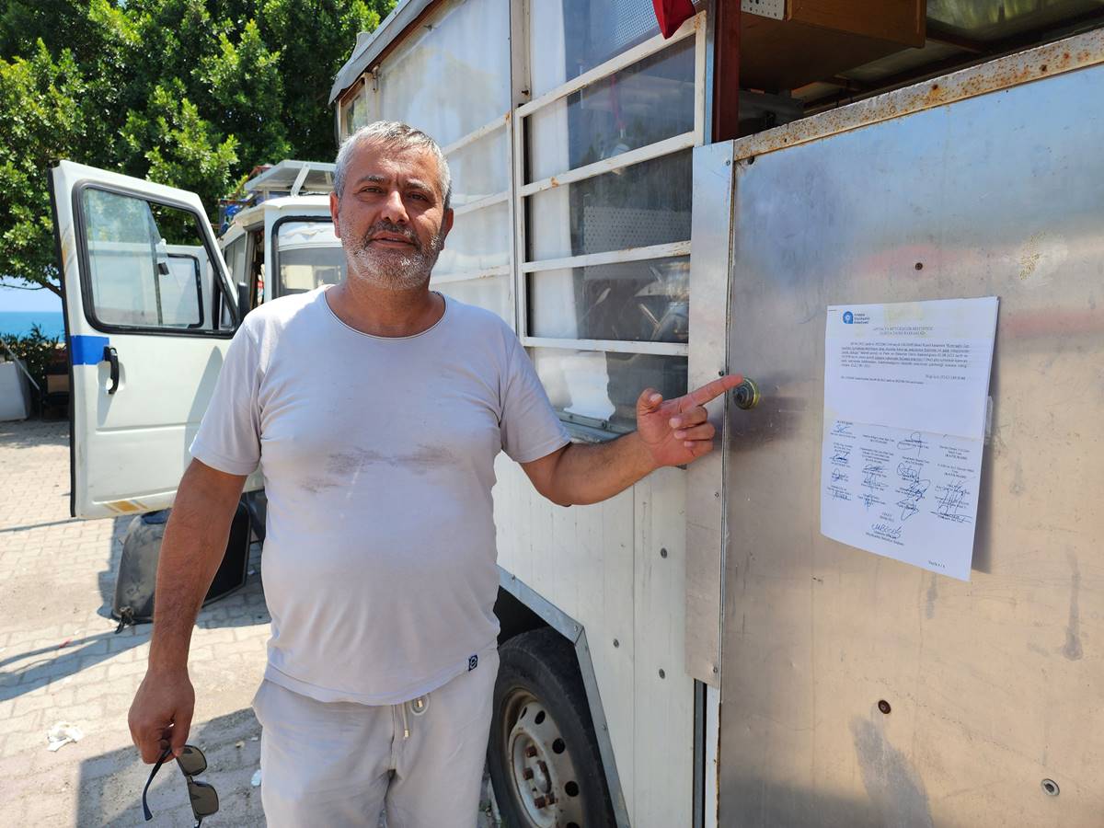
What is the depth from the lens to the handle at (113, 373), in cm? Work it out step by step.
Opposite edges: (109, 345), (114, 394)
Actual size across the line of sight ≈ 18.9 cm
Apparent size = √((114 - 109)² + (394 - 345)²) = 49 px
Focal length ≈ 730 px
Distance = focal length · actual size / apparent size = 730 · 18.9 / 49 = 281.6 cm
